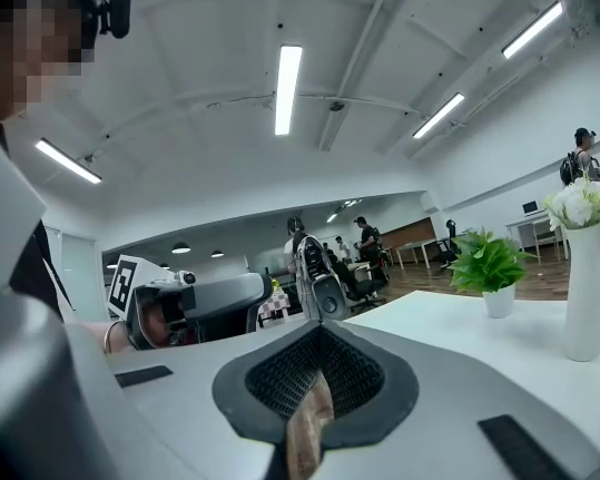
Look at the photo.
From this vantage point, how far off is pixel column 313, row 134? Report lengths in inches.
About 124.9 in
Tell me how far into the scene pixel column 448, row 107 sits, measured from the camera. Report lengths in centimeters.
About 163.7 cm
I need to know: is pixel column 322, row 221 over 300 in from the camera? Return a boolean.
False
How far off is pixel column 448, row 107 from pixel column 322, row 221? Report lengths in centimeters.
About 403.3 cm
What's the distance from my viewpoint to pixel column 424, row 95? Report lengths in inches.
About 80.5 in
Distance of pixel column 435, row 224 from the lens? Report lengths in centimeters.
About 387.2 cm
